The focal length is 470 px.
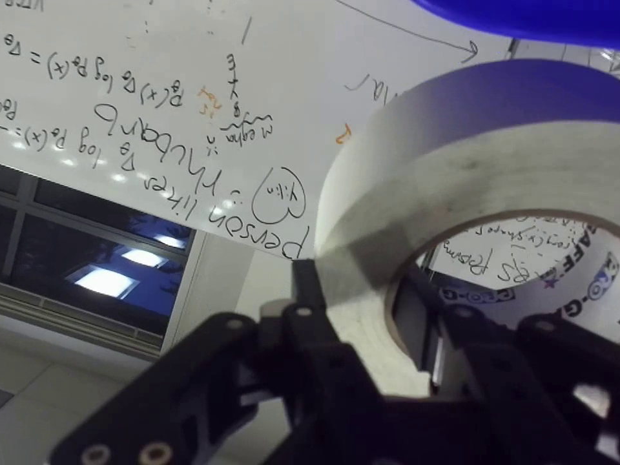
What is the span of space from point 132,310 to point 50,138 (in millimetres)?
2026

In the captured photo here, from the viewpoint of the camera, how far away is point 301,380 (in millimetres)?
102

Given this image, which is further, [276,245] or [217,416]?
[276,245]

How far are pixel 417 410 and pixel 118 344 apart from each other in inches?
102.75

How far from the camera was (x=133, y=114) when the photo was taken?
1.884 feet

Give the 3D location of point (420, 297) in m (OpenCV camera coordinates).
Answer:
(0.033, 0.019, 0.145)

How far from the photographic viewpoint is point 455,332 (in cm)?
12.2

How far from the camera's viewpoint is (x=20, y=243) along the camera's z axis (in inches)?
90.66

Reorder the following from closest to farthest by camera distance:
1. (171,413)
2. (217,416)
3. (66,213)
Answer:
(171,413) → (217,416) → (66,213)

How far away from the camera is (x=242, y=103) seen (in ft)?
1.91

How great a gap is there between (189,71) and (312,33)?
15.7 cm

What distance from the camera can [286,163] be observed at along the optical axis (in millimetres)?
599

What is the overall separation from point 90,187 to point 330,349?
0.57 meters

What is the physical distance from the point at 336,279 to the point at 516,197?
0.06 meters

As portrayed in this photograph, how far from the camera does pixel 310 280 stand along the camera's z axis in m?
0.15

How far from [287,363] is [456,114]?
79 mm

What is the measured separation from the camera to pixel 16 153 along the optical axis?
1.869ft

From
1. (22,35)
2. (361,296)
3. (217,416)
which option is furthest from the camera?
(22,35)

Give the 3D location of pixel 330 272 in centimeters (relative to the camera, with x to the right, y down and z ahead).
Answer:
(0.6, 1.3, 15.1)

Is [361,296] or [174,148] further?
[174,148]

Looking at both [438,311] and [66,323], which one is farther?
[66,323]

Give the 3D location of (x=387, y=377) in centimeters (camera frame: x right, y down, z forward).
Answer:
(2.7, 5.2, 17.1)

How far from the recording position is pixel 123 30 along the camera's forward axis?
1.817 feet
